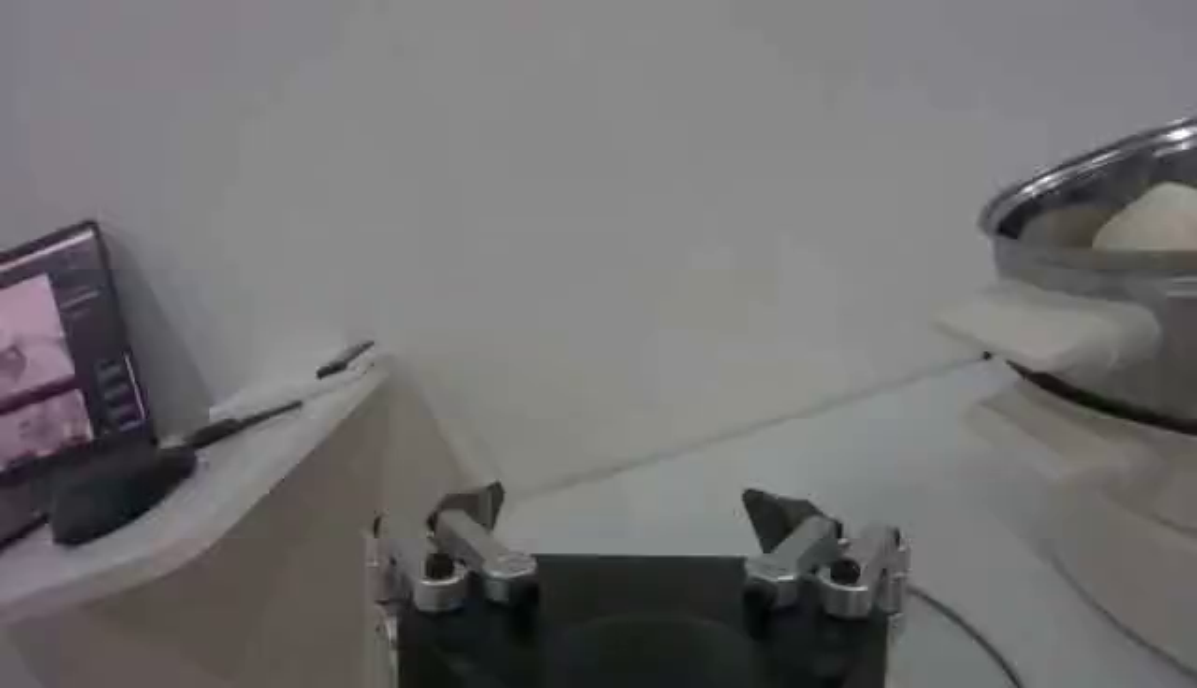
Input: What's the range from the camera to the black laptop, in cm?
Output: 64.2 cm
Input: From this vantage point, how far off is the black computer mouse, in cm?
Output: 42.2 cm
